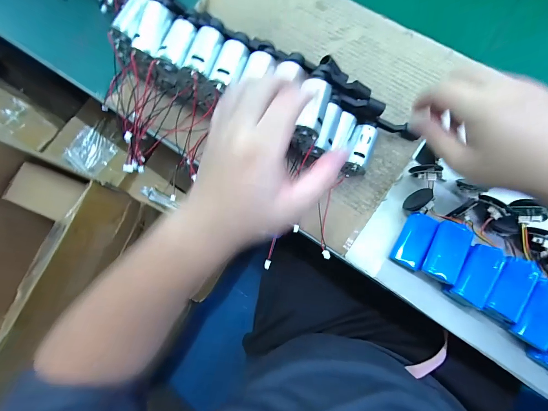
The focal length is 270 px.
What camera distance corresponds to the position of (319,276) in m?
0.462

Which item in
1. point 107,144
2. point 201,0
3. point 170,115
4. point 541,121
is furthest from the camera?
point 107,144

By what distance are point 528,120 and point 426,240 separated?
0.542 ft

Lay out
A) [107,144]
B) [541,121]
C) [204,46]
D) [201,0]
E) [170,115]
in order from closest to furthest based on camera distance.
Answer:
[541,121]
[204,46]
[170,115]
[201,0]
[107,144]

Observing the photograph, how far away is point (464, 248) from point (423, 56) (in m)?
0.294

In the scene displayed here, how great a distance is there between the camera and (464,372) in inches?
15.68

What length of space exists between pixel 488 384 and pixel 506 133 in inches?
15.30

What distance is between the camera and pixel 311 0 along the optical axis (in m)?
0.430

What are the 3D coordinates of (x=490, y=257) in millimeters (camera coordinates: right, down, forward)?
(247, 59, 303)

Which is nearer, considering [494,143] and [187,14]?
[494,143]

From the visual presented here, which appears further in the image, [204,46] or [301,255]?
[301,255]

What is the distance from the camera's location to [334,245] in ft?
1.141

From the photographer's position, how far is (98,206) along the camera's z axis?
1.292 ft

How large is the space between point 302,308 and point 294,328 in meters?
0.034

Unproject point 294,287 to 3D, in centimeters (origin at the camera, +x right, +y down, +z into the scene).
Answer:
(3.5, 13.9, 45.2)

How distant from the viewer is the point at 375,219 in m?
0.349

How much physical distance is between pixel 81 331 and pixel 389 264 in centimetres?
32.8

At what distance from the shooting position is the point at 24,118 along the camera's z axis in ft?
2.348

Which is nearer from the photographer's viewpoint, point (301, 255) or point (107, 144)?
point (301, 255)

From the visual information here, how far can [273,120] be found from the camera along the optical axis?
7.05 inches

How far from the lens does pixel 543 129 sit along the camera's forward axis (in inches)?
7.66

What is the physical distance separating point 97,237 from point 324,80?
0.398m

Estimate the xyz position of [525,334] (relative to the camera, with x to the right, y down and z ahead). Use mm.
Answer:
(273, 140, 289)
